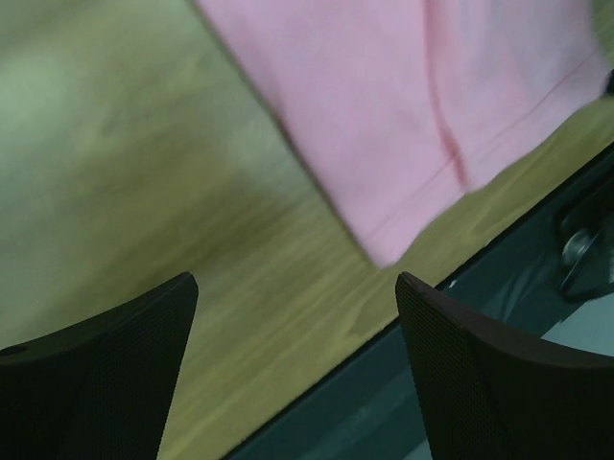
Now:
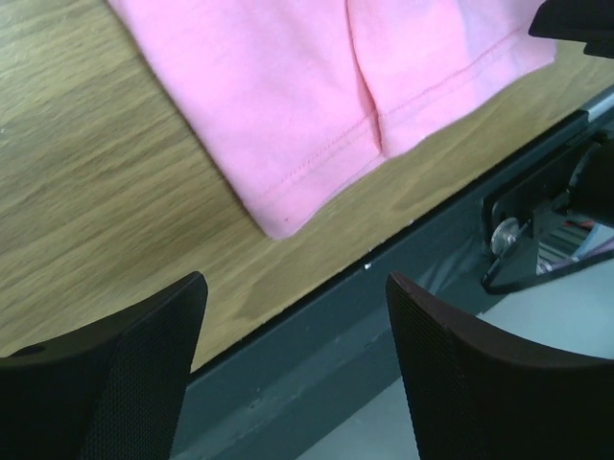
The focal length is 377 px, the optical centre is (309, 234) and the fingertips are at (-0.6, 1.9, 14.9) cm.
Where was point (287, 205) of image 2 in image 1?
[391, 239]
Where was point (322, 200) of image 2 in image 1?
[417, 232]
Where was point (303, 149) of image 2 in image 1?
[401, 193]
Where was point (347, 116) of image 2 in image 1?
[434, 163]
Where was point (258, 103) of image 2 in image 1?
[367, 161]
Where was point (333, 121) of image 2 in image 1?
[423, 168]
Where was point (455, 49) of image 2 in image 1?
[519, 99]
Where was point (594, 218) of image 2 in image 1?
out of view
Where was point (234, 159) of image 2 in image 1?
[349, 206]
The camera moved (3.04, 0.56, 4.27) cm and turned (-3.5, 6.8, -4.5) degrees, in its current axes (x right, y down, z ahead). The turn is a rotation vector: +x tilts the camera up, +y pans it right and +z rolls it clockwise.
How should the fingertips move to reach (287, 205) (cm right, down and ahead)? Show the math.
Match in image 1: (391, 239)
Lens distortion: small
With the camera's turn undone = (391, 239) rotated by (3.5, -6.8, 4.5) degrees = (345, 221)
Parallax in x = 345 - 287 = 58 px
Pixels from centre = 345 - 309 = 36 px
Depth = (focal length · move right - pixels from centre · move ahead) / parallax = (377 · 3.04 - 36 · 4.27) / 58 = (1146.08 - 153.72) / 58 = 992.36 / 58 = 17.1 cm
Right of the camera = (x - centre x) · depth / focal length = (287 - 309) · 17.1 / 377 = -1.0 cm
Down from the camera = (y - centre y) · depth / focal length = (205 - 234) · 17.1 / 377 = -1.3 cm
Offset = (right, down, depth) - fingertips = (-1.0, -1.3, 17.1) - (-0.6, 1.9, 14.9) = (-0.4, -3.2, 2.2) cm
Between the fingers? no
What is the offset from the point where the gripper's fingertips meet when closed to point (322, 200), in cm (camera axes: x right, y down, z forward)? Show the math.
Match in image 1: (417, 232)
Lens distortion: small
With the camera's turn undone = (417, 232) rotated by (3.5, -6.8, 4.5) degrees = (371, 216)
Parallax in x = 371 - 322 = 49 px
Pixels from centre = 371 - 309 = 62 px
Depth = (focal length · move right - pixels from centre · move ahead) / parallax = (377 · 3.04 - 62 · 4.27) / 49 = (1146.08 - 264.74) / 49 = 881.34 / 49 = 18.0 cm
Right of the camera = (x - centre x) · depth / focal length = (322 - 309) · 18.0 / 377 = 0.6 cm
Down from the camera = (y - centre y) · depth / focal length = (200 - 234) · 18.0 / 377 = -1.6 cm
Offset = (right, down, depth) - fingertips = (0.6, -1.6, 18.0) - (-0.6, 1.9, 14.9) = (1.2, -3.5, 3.1) cm
Between the fingers? no
